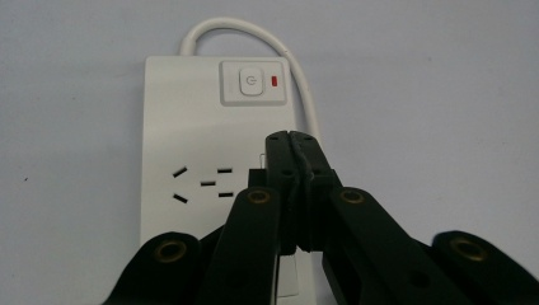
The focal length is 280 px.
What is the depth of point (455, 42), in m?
0.227
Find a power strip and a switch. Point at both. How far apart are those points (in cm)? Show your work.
Power strip: pixel (219, 103), depth ~ 15.7 cm
Switch: pixel (252, 80), depth ~ 16.1 cm
Gap in the image plane ~ 2.3 cm
Depth gap = 16.1 - 15.7 = 0.4 cm
Straight-line distance = sqrt(gap in the image plane**2 + depth gap**2) = sqrt(2.3**2 + 0.4**2) = 2.3 cm
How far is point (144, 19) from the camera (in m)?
0.190
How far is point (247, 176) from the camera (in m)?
0.149
